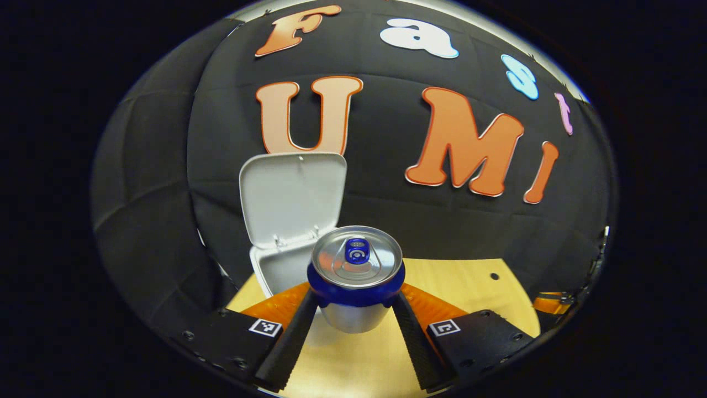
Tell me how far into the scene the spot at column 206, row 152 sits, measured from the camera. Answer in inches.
18.0 inches.
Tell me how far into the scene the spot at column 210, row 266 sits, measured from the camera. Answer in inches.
24.6 inches.
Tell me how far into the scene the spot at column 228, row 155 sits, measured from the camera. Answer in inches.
19.0 inches.
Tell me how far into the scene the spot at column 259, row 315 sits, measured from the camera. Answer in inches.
2.7 inches.
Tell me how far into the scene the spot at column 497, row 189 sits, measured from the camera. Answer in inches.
17.4 inches.
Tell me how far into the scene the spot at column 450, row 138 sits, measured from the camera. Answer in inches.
15.4 inches.
